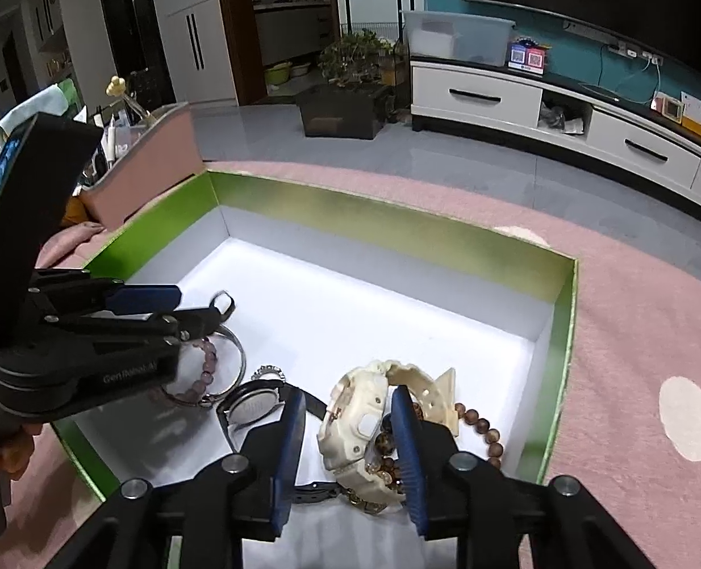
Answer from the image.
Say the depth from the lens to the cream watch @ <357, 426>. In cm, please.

I'd say 12.5 centimetres.

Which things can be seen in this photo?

An open box holding watches and beaded bracelets, black gripper parts, a potted plant, a low white cabinet and a clear plastic bin.

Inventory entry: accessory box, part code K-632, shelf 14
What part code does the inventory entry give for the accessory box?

K-632

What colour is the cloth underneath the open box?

Pink with white spots

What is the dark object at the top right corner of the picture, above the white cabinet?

A television screen

